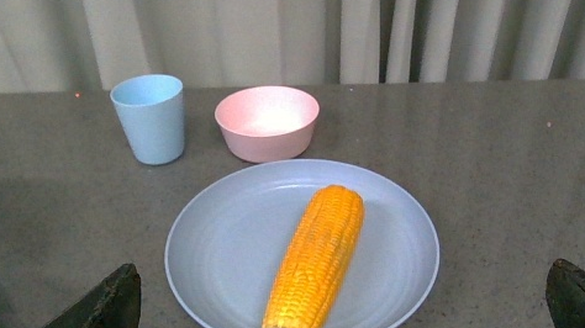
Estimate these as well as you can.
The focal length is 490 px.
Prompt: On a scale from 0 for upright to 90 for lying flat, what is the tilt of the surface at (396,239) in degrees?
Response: 70

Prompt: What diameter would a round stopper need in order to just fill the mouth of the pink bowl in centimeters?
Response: 10.7

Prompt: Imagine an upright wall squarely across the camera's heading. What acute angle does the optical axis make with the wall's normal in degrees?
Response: 34

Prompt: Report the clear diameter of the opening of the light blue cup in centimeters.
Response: 6.8

